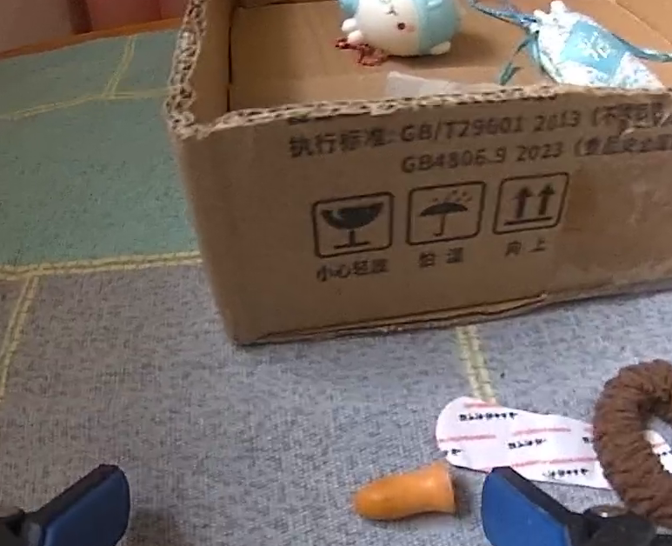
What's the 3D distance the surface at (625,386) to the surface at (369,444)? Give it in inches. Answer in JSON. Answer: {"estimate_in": 2.8}
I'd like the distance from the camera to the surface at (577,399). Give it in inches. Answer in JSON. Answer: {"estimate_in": 6.7}
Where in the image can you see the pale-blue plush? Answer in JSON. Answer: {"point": [402, 10]}
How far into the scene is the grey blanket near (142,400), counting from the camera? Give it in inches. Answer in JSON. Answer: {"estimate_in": 6.9}
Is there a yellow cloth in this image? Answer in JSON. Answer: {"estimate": false}
